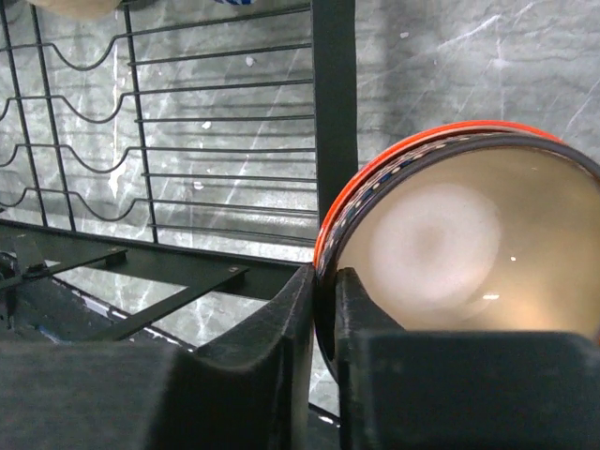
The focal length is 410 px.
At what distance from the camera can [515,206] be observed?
14.7 centimetres

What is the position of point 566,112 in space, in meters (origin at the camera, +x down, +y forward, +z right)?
(-0.054, 0.180, 0.127)

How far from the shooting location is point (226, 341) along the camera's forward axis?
8.0 centimetres

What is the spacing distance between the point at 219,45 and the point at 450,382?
273mm

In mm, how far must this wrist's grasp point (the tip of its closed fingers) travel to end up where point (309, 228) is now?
116

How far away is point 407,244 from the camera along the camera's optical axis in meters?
0.161

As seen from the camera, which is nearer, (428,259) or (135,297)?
(428,259)

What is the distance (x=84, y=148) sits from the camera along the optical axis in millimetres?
348

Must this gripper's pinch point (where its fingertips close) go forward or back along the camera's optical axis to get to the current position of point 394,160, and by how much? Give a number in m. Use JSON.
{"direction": "back", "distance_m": 0.020}

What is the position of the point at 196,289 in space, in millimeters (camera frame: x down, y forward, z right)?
(32, 207, -50)

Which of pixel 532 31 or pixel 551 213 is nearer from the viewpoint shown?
pixel 551 213

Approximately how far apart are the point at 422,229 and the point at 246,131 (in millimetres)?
152

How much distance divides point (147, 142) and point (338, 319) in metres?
0.264

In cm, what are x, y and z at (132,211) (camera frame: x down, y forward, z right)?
(-1.1, 34.0, -13.2)

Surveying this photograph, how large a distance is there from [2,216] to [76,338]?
138 millimetres

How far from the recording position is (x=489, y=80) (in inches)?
7.60

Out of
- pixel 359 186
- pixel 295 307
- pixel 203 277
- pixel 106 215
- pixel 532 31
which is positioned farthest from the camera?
pixel 106 215

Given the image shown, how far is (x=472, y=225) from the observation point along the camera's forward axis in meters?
0.156

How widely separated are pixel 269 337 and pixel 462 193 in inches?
4.05

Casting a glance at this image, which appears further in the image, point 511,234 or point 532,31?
point 532,31

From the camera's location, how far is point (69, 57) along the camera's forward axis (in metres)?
0.331

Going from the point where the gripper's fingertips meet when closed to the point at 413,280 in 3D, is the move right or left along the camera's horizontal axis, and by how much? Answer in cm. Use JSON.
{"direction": "right", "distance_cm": 3.7}

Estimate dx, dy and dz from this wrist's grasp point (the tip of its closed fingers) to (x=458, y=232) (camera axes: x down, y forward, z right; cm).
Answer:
(-1.5, 0.9, 5.3)

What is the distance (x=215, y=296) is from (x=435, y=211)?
20.9 cm

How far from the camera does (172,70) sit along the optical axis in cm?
28.7

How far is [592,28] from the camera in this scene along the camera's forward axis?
16.8 cm

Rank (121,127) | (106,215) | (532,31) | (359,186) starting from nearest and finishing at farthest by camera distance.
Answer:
(359,186) → (532,31) → (121,127) → (106,215)
